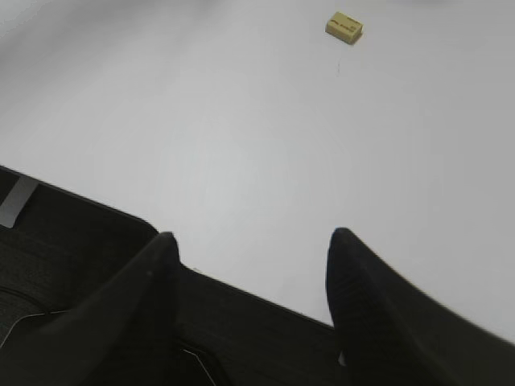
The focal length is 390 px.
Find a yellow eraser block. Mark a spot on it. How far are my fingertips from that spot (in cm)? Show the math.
Where the fingertips would meet: pixel (255, 260), depth ≈ 12.1 cm
Yellow eraser block: pixel (344, 26), depth ≈ 39.7 cm
Forward = object depth - fingertip depth = 39.7 - 12.1 = 27.6 cm
Right of the fingertips ≈ 8.6 cm
Down from the fingertips ≈ -17.7 cm
Total distance = √(forward² + right² + down²) = √(27.6² + 8.6² + (-17.7)²) = 33.9 cm
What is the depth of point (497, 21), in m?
0.407
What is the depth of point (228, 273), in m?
0.311
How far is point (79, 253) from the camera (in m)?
1.022
